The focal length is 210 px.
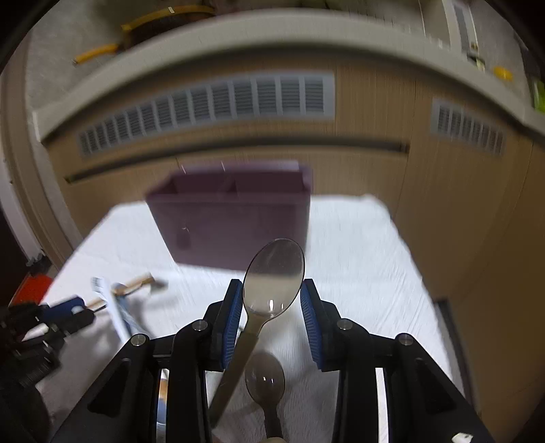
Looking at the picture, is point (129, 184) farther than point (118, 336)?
Yes

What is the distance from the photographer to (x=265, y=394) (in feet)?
0.44

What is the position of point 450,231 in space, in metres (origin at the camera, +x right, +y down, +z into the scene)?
(0.456, 0.001, 0.390)

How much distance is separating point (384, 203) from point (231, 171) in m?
0.30

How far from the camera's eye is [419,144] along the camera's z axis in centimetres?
29.2

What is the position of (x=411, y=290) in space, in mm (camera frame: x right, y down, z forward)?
(164, 70, 198)

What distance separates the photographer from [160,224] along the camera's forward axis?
0.22 m

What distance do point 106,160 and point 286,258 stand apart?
0.49m

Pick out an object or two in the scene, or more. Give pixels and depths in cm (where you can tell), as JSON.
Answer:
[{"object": "metal spoon", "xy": [274, 272], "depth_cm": 13.2}, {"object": "chopstick", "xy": [138, 283]}]

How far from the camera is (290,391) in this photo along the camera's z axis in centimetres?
13.7

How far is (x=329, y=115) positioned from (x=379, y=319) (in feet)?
0.98

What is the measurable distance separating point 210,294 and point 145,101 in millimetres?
359

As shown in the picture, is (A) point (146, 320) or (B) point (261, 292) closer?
(B) point (261, 292)

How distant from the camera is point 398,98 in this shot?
0.25m

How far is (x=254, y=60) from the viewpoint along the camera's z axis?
0.24 metres

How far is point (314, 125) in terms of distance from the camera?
12.03 inches

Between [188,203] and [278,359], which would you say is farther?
[188,203]

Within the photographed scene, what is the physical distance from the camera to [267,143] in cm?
33.5
